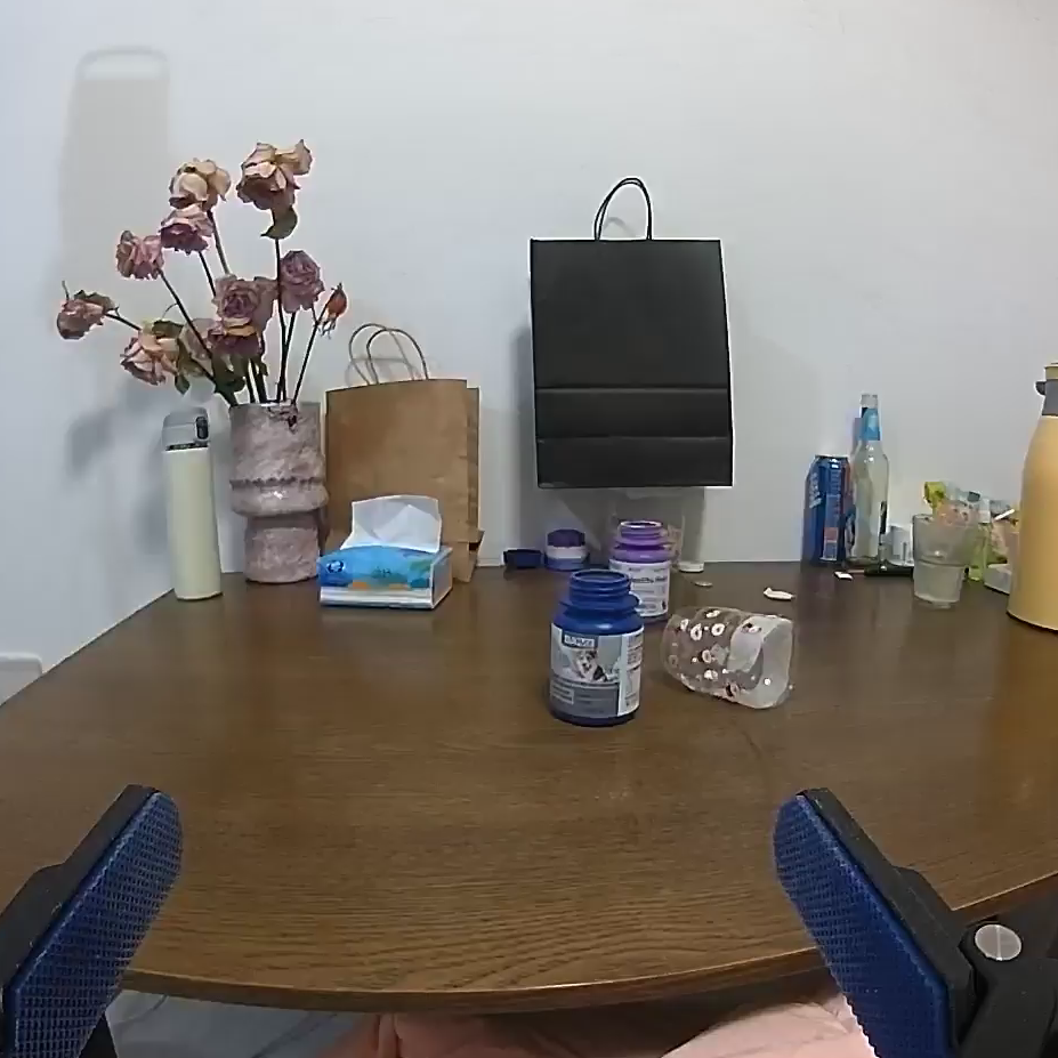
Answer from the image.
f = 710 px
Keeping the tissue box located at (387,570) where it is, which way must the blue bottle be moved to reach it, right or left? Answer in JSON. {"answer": "left"}
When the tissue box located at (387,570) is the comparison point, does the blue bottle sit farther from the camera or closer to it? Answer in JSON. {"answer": "closer"}
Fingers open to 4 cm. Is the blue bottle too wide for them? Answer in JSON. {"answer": true}
